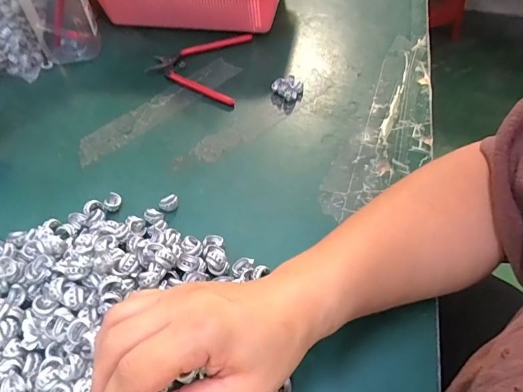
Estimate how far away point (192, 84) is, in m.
0.51
